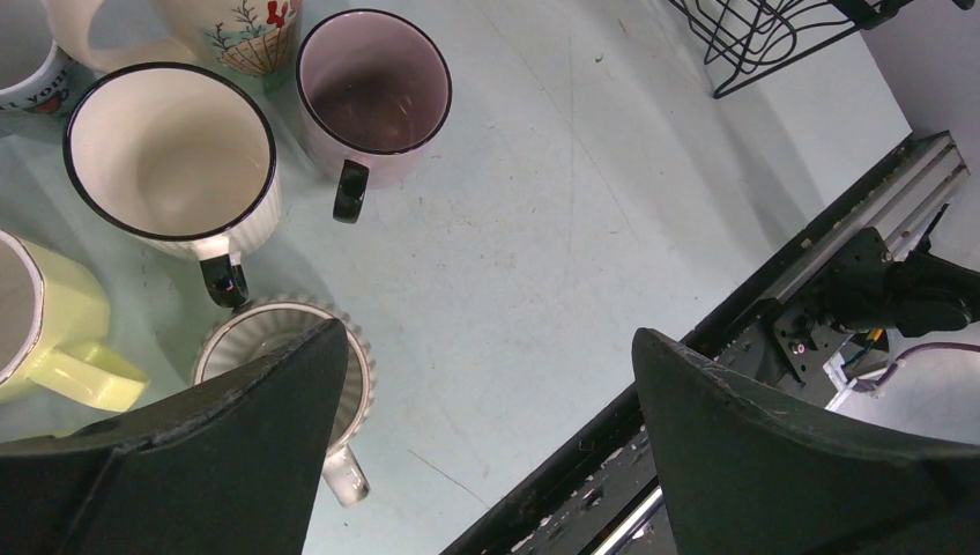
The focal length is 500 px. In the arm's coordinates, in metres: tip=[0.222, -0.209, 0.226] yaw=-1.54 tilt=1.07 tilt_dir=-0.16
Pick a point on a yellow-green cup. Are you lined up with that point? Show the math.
Yellow-green cup: at (56, 357)
Spot straight below the gripper: (385, 350)
Error right in the image: about -0.151 m
Error up in the image: about -0.006 m
Image right, in the arm's axes = (cos(yaw), sin(yaw)) = (cos(-1.54), sin(-1.54)) = (0.031, -1.000)
Image up, in the arm's axes = (-sin(yaw), cos(yaw)) = (1.000, 0.031)
Move = error right * image right + error up * image up = -0.151 * (0.031, -1.000) + (-0.006) * (1.000, 0.031) = (-0.011, 0.151) m
New position = tip + move = (0.222, -0.209) + (-0.011, 0.151) = (0.211, -0.058) m
Length of the move = sqrt((-0.011)^2 + 0.151^2) = 0.151 m
Lined up (within 0.02 m)? 0.151 >= 0.02, so no
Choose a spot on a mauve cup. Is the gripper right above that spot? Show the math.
Mauve cup: at (372, 69)
Spot straight below the gripper: (385, 350)
Error right in the image: about -0.021 m
Error up in the image: about 0.188 m
Image right, in the arm's axes = (cos(yaw), sin(yaw)) = (cos(-1.54), sin(-1.54)) = (0.031, -1.000)
Image up, in the arm's axes = (-sin(yaw), cos(yaw)) = (1.000, 0.031)
Move = error right * image right + error up * image up = -0.021 * (0.031, -1.000) + 0.188 * (1.000, 0.031) = (0.187, 0.027) m
New position = tip + move = (0.222, -0.209) + (0.187, 0.027) = (0.409, -0.182) m
Length of the move = sqrt(0.187^2 + 0.027^2) = 0.189 m
Lined up (within 0.02 m)? 0.189 >= 0.02, so no
